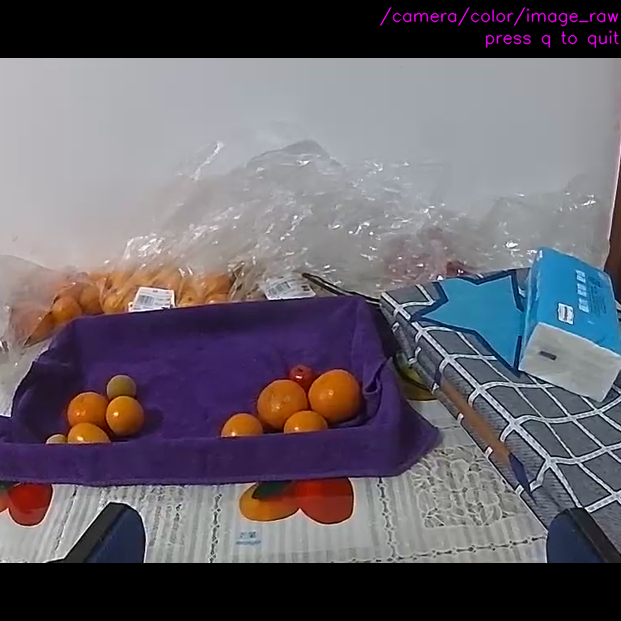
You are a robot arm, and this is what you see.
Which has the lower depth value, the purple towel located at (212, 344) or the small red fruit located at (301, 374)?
The small red fruit.

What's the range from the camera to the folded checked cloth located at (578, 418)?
14.7 in.

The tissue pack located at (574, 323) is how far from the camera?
15.5 in.

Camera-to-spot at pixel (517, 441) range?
13.1 in.

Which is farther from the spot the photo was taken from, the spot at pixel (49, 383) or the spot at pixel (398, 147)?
The spot at pixel (398, 147).

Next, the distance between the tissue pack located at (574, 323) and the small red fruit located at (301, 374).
9.6 in.

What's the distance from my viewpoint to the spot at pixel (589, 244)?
25.1 in.

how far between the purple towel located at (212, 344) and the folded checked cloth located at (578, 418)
14.4 in.

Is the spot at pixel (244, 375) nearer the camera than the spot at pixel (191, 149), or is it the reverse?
The spot at pixel (244, 375).

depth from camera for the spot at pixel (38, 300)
22.2 in.

